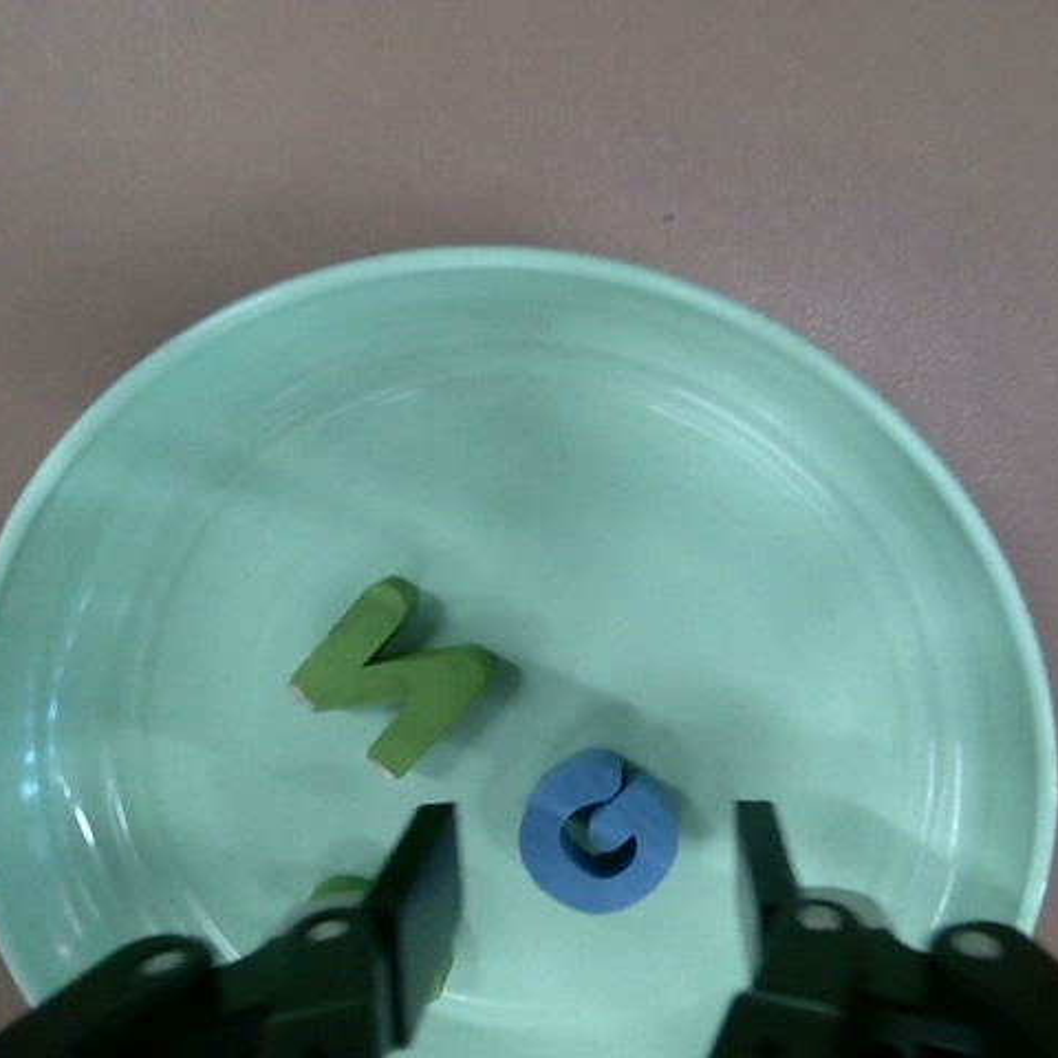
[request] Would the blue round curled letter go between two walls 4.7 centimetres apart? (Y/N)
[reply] Y
